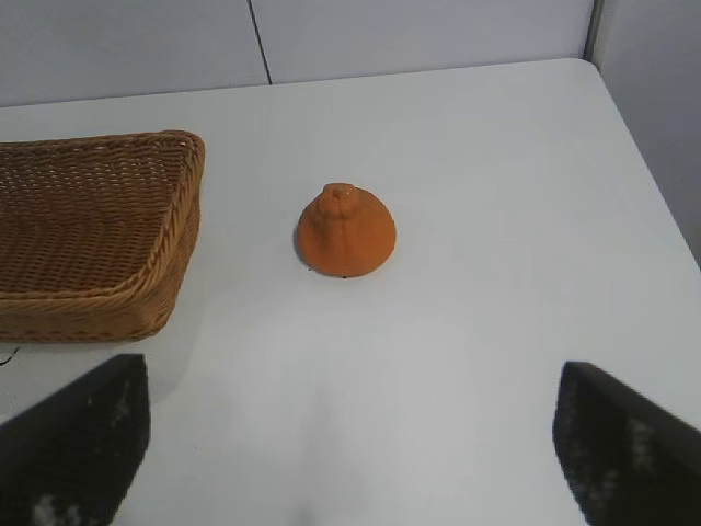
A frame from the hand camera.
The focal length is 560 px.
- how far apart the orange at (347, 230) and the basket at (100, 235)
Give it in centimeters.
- Roughly 26.2 centimeters in a straight line.
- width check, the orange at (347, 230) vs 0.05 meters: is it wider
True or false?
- True
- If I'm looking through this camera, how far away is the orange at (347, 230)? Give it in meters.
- The depth is 0.498 meters.
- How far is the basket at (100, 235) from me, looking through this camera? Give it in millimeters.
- Estimated at 573 millimeters.
